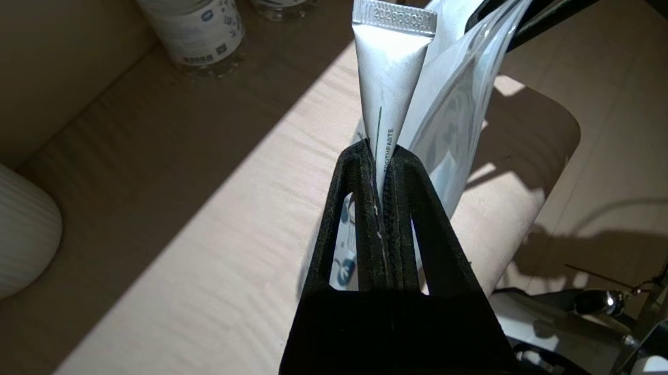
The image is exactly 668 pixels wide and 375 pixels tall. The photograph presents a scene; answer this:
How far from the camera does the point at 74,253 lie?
0.331 m

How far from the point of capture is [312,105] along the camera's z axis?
0.371m

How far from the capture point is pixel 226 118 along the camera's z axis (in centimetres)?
37.2

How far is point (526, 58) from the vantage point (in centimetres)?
124.6

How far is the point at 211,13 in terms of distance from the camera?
12.79 inches

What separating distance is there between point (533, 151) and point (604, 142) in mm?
983

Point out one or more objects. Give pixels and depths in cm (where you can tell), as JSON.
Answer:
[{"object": "bag", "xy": [455, 104], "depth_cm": 16.4}, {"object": "tube", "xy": [389, 78]}]

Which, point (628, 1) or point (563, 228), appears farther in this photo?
point (628, 1)

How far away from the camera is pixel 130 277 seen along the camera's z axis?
1.054 ft

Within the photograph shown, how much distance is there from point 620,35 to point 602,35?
5.3 centimetres

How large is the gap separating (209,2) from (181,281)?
20.0 cm

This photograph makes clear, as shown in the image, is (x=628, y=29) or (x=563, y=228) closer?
(x=563, y=228)

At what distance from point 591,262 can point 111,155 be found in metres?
1.049

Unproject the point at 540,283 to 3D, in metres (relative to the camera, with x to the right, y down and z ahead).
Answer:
(0.471, 0.219, 1.015)

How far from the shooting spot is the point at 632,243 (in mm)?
1048

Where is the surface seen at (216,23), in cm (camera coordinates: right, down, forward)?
(-8.9, -12.5, 33.4)

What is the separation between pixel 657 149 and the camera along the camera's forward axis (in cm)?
114.0
